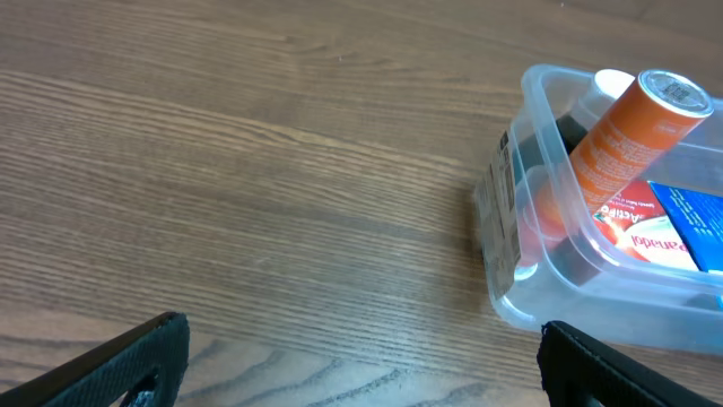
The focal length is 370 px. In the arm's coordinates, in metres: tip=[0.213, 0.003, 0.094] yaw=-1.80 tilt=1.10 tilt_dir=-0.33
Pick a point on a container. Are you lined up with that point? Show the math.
Container: at (669, 320)
Going straight down, the gripper lands at: (319, 399)
Gap right in the picture ≈ 0.186 m
Gap up in the picture ≈ 0.039 m
Picture right, in the arm's axes = (cos(yaw), sin(yaw)) = (cos(-1.80), sin(-1.80)) = (-0.227, -0.974)
Picture up, in the arm's axes = (-sin(yaw), cos(yaw)) = (0.974, -0.227)
Move = gap right · picture right + gap up · picture up = 0.186 · (-0.227, -0.974) + 0.039 · (0.974, -0.227) = (-0.004, -0.190) m
Goal = tip + move = (0.213, 0.003) + (-0.004, -0.190) = (0.209, -0.187) m
Length of the move = √((-0.004)² + (-0.190)²) = 0.190 m
Lined up (within 0.02 m)? 0.190 ≥ 0.02, so no
